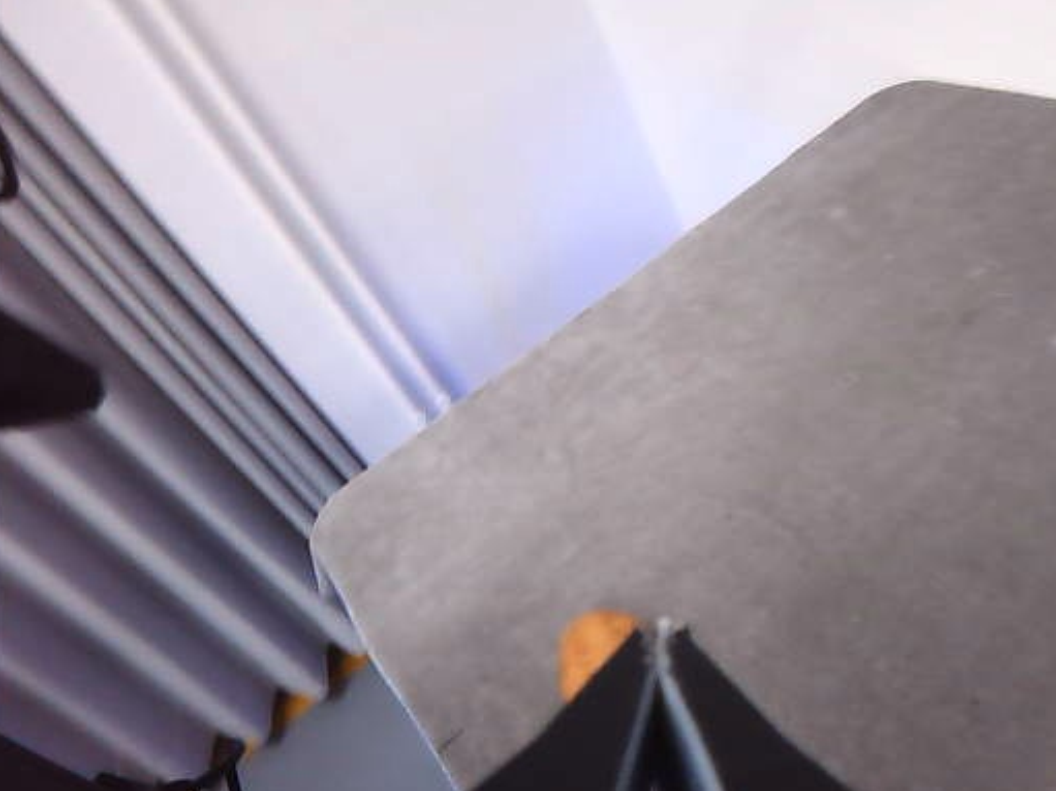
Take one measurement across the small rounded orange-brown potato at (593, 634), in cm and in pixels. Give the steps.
Actual span ≈ 5.7 cm
Edge pixels: (557, 675), (616, 610)
Apparent span = √((616 - 557)² + (675 - 610)²) = 88 px
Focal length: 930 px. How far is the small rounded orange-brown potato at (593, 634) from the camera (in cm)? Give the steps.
Distance = focal length · actual span / apparent span = 930 · 5.7 / 88 = 60.2 cm
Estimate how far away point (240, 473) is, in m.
1.457
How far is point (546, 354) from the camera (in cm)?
89.4
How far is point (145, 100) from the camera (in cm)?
106.2
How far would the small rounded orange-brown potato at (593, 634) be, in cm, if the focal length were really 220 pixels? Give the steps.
Distance = focal length · actual span / apparent span = 220 · 5.7 / 88 = 14.2 cm
